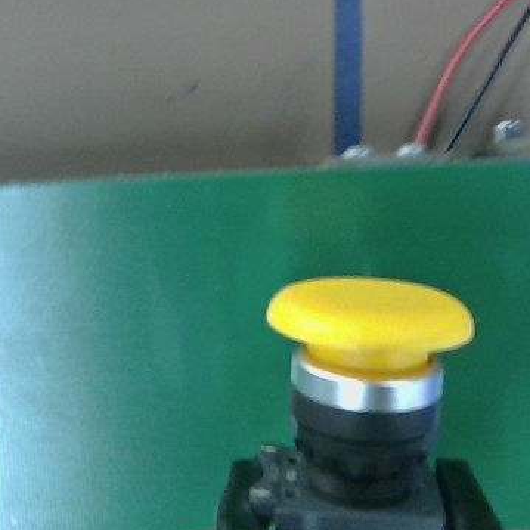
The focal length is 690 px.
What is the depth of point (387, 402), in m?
0.131
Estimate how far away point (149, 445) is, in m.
0.188
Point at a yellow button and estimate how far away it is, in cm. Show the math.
Location: (362, 327)
Endpoints: (268, 323), (473, 334)
Apparent size = √((473 − 268)² + (334 − 323)²) = 205 px
Real size ≈ 4.2 cm
Distance = focal length × real size / apparent size = 690 × 4.2 / 205 = 14.1 cm
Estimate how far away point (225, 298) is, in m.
0.183
